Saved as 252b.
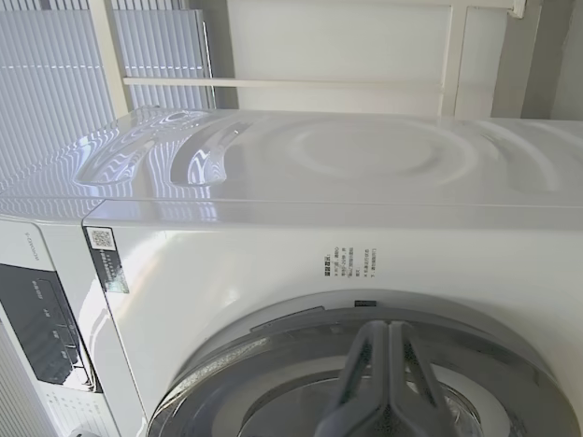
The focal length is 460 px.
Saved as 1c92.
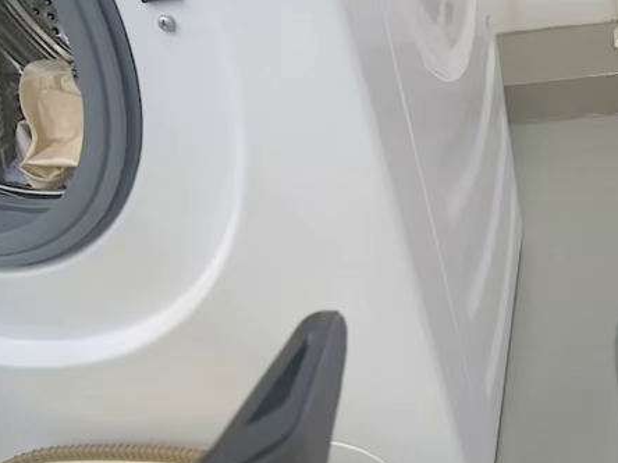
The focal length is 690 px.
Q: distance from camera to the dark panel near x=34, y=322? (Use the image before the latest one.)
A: From the lens, the dark panel near x=34, y=322 is about 46.1 centimetres away.
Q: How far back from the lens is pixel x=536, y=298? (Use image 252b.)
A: Pixel x=536, y=298 appears at a camera distance of 37.5 centimetres.
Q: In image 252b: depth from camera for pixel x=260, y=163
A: The camera sees pixel x=260, y=163 at a depth of 51.2 centimetres.
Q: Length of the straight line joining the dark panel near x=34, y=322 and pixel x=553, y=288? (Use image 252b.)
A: The estimated distance from pixel x=553, y=288 to the dark panel near x=34, y=322 is 47.8 centimetres.
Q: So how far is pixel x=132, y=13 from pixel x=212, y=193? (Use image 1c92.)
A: The distance from pixel x=132, y=13 to pixel x=212, y=193 is 10.4 centimetres.
